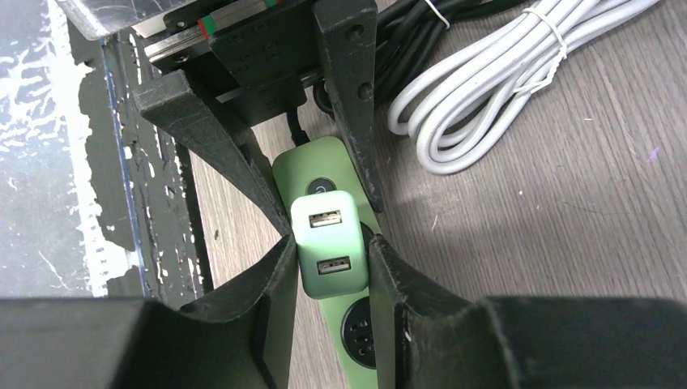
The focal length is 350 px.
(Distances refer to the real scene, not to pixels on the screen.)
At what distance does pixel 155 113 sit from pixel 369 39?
0.276 feet

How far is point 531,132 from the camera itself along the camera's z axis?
0.196 m

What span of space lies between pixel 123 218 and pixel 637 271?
0.369m

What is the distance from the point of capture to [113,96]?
0.320 m

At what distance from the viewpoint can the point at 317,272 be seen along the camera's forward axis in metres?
0.129

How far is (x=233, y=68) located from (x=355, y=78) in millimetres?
51

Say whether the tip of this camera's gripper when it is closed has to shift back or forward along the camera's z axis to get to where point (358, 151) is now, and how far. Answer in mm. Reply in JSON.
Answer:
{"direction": "forward", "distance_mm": 26}

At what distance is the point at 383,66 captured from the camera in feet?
0.709

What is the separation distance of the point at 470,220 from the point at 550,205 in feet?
0.140

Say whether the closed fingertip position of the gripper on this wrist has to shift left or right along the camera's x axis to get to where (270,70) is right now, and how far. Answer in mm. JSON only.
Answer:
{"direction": "left", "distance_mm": 28}

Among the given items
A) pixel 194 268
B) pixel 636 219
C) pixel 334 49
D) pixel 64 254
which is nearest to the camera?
pixel 334 49

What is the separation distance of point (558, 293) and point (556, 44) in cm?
13.1

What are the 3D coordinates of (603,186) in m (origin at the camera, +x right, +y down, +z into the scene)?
(0.139, -0.006, 0.182)

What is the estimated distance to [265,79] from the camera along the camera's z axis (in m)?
0.164

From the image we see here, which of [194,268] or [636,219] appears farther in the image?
[194,268]

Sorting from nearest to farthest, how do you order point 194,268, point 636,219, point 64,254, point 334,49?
point 334,49, point 636,219, point 194,268, point 64,254

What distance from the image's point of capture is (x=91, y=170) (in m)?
0.326

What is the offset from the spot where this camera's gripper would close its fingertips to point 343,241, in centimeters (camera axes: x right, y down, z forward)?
(0.5, -0.2, -1.8)

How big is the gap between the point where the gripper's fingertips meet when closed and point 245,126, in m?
0.088

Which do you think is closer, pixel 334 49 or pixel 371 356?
pixel 334 49

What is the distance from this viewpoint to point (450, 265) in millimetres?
209

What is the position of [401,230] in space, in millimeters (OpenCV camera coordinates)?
(39, 20, 221)

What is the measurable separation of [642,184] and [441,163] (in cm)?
10.0

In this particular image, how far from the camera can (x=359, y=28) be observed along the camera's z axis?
0.127 meters

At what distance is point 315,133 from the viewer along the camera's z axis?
0.805 ft

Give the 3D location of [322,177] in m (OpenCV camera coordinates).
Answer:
(-0.009, -0.012, 0.198)
